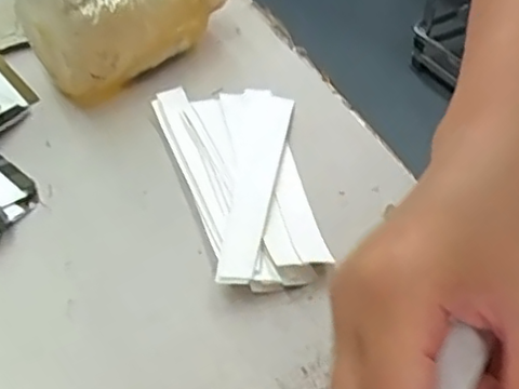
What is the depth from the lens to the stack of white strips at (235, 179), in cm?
35.0
